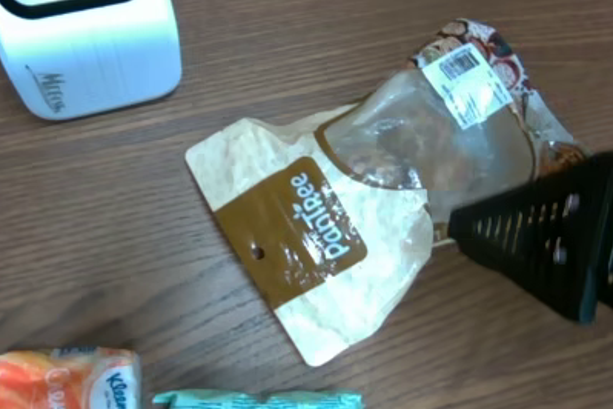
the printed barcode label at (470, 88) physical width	3.4 centimeters.
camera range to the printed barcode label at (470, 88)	30.6 centimeters.
